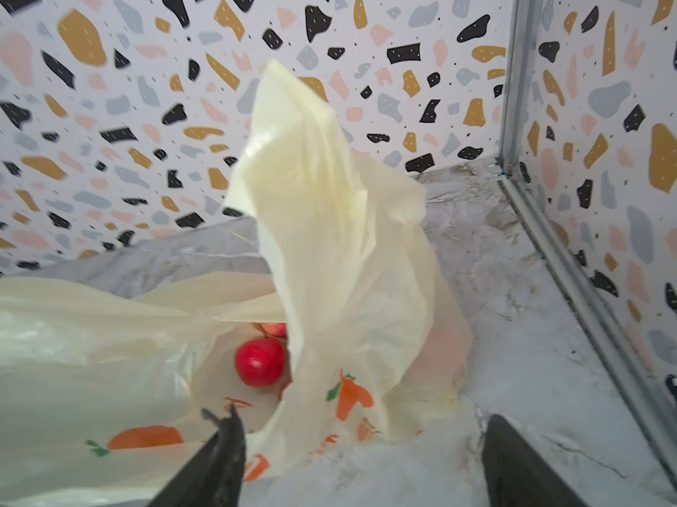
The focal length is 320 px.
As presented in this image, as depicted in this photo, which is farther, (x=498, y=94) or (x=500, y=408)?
(x=498, y=94)

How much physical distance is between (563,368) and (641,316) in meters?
0.124

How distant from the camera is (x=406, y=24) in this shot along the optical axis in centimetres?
46.2

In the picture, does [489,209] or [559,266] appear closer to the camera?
[559,266]

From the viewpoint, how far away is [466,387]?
36.3 cm

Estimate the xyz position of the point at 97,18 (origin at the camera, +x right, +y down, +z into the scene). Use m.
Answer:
(-0.330, -0.304, 0.471)

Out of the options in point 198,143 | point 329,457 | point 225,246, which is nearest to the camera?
point 329,457

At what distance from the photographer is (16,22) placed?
1.560 feet

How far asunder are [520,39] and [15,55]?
29.12 inches

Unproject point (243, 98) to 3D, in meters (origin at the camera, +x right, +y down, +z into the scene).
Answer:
(-0.154, -0.239, 0.543)

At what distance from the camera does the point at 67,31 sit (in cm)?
48.2

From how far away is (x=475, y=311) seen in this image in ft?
1.366

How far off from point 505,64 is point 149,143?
0.624 metres

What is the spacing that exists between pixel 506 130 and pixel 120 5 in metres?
0.614

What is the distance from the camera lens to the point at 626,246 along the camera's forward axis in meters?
0.367

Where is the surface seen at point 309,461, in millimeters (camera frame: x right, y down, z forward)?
(-31, 217, 365)

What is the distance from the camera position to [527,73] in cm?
48.3

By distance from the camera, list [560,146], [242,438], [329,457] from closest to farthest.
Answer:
[242,438], [329,457], [560,146]

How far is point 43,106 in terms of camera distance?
0.555 meters

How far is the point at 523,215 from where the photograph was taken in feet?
1.610

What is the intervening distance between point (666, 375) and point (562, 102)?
13.77 inches

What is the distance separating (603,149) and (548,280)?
0.168 metres
